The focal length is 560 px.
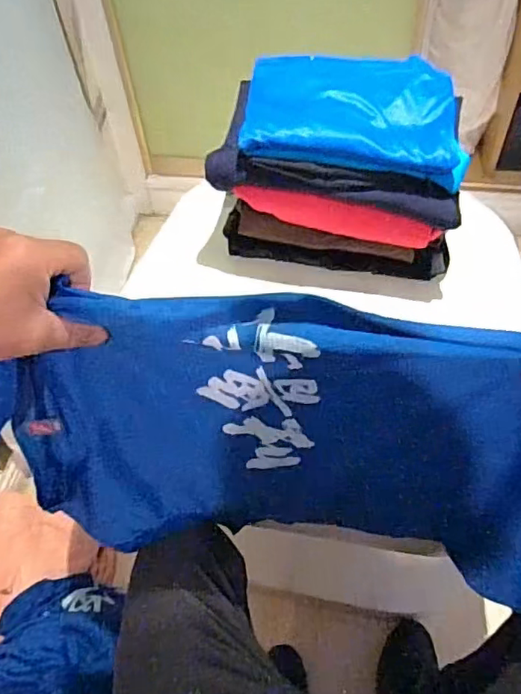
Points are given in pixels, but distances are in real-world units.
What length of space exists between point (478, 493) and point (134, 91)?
4.618 ft

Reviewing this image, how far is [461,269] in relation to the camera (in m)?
0.792

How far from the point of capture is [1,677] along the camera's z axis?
965 millimetres

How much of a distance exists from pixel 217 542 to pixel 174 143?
1.301 metres

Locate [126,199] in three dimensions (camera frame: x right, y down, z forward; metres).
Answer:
(-0.398, -0.444, 1.691)

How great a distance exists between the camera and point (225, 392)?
50.7cm

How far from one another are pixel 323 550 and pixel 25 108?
1017 millimetres

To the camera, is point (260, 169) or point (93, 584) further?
point (93, 584)

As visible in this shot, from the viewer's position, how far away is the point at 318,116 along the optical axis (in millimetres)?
675

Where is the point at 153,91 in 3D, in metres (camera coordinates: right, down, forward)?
(-0.294, -0.708, 1.548)

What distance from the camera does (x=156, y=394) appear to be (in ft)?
1.683

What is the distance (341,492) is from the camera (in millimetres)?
631

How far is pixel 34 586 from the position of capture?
3.439 feet

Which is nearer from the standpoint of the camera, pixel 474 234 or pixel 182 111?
pixel 474 234

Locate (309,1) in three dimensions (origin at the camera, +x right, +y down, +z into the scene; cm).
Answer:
(12.0, -84.8, 133.8)

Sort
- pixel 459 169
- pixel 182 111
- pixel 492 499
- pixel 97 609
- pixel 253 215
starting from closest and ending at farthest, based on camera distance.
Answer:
pixel 492 499, pixel 459 169, pixel 253 215, pixel 97 609, pixel 182 111

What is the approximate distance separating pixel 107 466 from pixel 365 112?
0.506 metres

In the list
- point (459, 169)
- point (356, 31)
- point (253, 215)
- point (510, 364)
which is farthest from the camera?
point (356, 31)

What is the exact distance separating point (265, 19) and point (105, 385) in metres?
1.265

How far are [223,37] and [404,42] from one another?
18.78 inches

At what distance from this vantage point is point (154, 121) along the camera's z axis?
5.270 ft

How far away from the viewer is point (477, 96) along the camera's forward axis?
1.546 meters

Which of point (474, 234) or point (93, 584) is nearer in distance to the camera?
point (474, 234)
